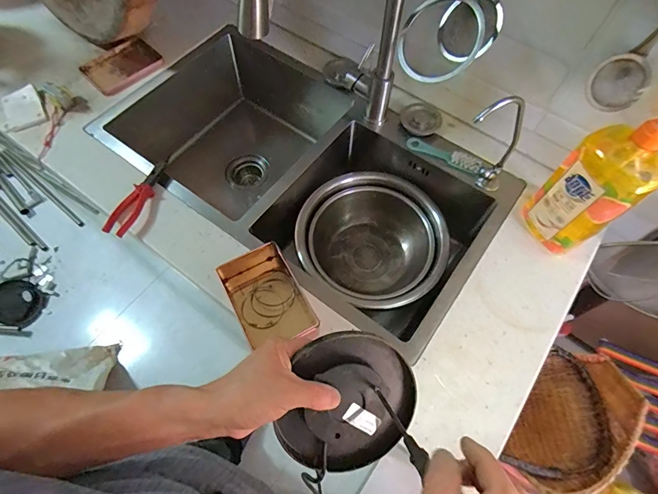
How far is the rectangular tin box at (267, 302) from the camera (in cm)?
61.0
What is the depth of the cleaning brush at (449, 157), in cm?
76.3
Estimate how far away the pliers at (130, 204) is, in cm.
69.4
